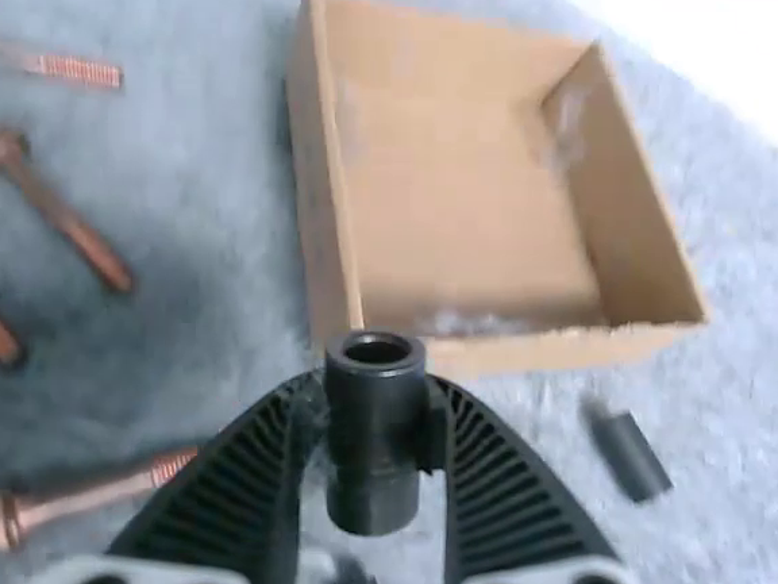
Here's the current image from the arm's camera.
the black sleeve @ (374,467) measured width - 22 mm
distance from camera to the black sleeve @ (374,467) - 114 mm
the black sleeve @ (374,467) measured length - 39 mm
